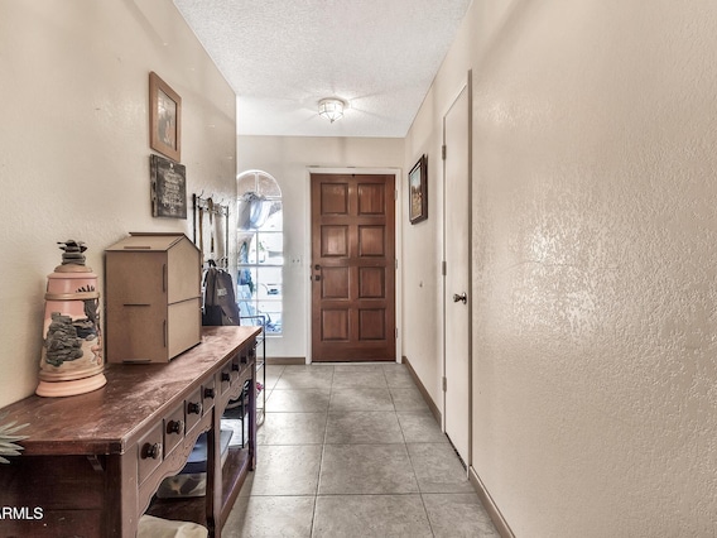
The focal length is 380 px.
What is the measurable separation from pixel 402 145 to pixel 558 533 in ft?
12.6

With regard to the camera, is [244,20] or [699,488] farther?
[244,20]

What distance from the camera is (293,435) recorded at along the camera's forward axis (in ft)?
8.50

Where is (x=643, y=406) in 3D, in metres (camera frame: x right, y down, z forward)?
(0.65, 0.31, 0.88)

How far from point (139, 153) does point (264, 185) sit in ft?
8.36

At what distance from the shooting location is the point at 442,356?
2.72 meters

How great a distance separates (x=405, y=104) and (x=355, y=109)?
456 mm

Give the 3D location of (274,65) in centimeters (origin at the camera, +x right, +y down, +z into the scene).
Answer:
(-58, -142, 265)

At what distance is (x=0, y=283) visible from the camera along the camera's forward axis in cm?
102

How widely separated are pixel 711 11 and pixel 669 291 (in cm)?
53

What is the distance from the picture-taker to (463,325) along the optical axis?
2.19 meters

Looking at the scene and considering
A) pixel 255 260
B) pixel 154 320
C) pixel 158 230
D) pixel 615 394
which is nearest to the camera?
pixel 615 394

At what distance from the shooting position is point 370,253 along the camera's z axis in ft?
14.2

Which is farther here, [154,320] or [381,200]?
[381,200]

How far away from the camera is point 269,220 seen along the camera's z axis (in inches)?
166

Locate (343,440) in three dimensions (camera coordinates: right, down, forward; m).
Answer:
(-0.09, 1.12, 2.51)

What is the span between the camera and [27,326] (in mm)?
1102

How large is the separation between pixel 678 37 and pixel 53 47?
168 centimetres

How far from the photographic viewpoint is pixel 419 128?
349 cm

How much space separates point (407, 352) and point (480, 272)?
2.43 m

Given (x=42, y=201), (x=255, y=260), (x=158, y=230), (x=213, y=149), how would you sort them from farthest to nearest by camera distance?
(x=255, y=260), (x=213, y=149), (x=158, y=230), (x=42, y=201)

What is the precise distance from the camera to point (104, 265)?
1460 mm

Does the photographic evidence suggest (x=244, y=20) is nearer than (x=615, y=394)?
No
